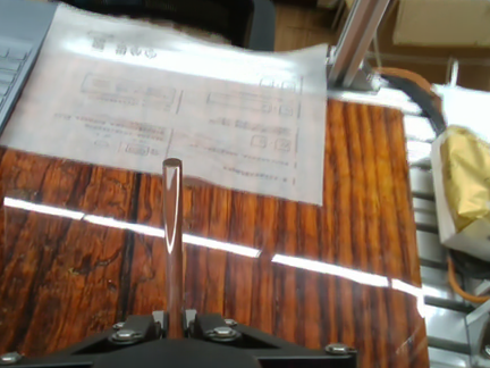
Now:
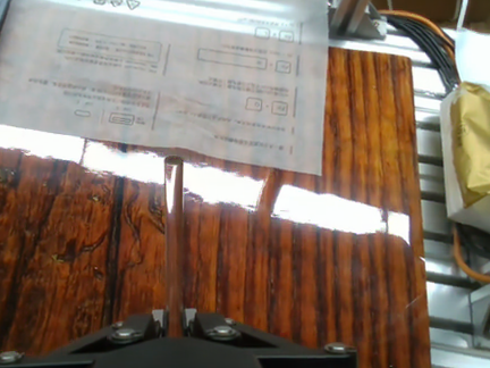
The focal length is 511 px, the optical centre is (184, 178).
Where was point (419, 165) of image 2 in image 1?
[413, 199]
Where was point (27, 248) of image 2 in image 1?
[45, 261]
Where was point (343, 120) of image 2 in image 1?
[341, 159]
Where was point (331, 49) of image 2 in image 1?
[329, 99]
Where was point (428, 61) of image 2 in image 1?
[418, 111]
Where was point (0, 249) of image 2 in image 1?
[20, 261]
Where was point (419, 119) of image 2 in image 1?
[411, 160]
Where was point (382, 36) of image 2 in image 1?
[376, 89]
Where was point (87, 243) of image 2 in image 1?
[102, 258]
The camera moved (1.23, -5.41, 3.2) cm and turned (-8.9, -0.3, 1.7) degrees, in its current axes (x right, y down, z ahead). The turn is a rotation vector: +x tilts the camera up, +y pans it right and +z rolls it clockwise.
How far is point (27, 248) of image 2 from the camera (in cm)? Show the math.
In image 1: (45, 261)
Lens distortion: small
Without the rotation = (45, 261) rotated by (8.9, 0.3, -1.7) degrees = (51, 185)
Parallax in y = 185 - 248 = -63 px
Pixels from centre = 185 - 178 = 7 px
Depth = (focal length × move down - pixels from centre × move ahead) / parallax = (511 × (-5.41) - 7 × 3.2) / (-63) = (-2764.51 - 22.4) / (-63) = -2786.91 / (-63) = 44.2 cm
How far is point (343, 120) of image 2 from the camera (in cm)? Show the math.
In image 1: (341, 159)
Lens distortion: small
Without the rotation = (341, 159) rotated by (8.9, 0.3, -1.7) degrees = (345, 73)
Parallax in y = 73 - 120 = -47 px
Pixels from centre = 73 - 178 = -105 px
Depth = (focal length × move down - pixels from centre × move ahead) / parallax = (511 × (-5.41) - (-105) × 3.2) / (-47) = (-2764.51 - (-336)) / (-47) = -2428.51 / (-47) = 51.7 cm
